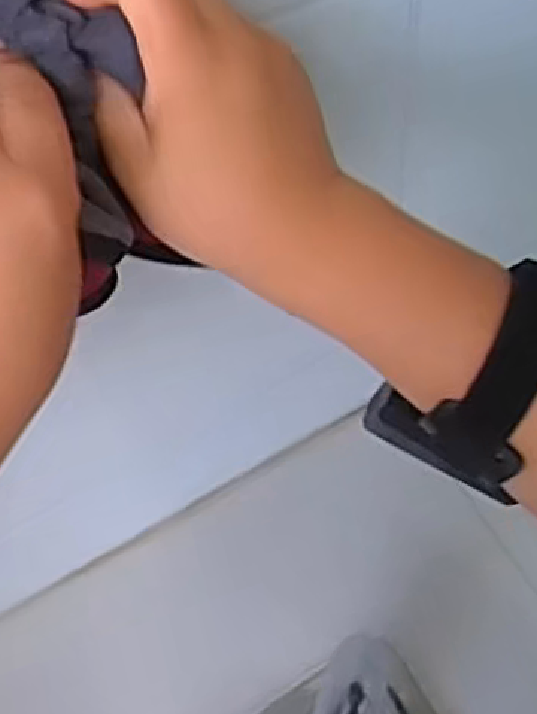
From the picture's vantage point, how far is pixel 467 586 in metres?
0.67

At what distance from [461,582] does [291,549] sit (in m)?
0.12

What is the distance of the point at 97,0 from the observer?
0.32 meters

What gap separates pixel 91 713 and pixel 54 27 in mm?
479

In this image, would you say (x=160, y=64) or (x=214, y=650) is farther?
(x=214, y=650)

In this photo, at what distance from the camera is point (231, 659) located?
691 millimetres

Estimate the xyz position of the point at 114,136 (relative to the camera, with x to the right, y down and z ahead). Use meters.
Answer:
(-0.054, -0.077, 0.332)

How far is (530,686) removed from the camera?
2.117 feet

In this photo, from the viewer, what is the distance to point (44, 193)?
0.929 ft

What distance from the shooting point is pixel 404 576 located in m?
0.69

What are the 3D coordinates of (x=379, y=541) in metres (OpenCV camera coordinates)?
(0.079, 0.126, 0.697)

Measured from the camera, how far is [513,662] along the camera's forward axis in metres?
0.65

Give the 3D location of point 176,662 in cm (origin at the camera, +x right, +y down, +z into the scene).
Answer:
(-5.7, 19.5, 68.5)

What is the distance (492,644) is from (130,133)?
0.47 metres

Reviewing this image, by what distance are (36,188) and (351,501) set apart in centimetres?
46.8

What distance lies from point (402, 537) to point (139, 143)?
438 mm

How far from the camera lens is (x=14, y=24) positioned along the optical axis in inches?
12.18

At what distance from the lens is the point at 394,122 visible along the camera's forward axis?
48.9 cm

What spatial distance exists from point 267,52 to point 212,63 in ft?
0.09
